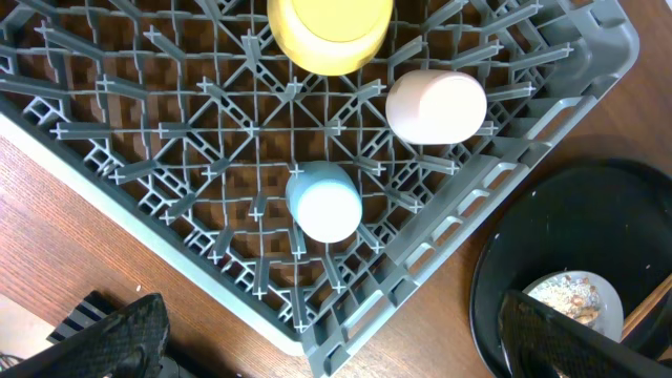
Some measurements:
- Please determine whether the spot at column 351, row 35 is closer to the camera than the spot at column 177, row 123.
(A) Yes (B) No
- (A)
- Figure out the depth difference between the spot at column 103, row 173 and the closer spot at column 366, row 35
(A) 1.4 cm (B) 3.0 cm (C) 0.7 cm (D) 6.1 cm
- (D)
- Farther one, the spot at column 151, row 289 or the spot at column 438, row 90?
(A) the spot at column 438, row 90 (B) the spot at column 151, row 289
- (B)
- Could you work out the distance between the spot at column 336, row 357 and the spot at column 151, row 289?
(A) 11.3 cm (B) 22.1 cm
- (B)
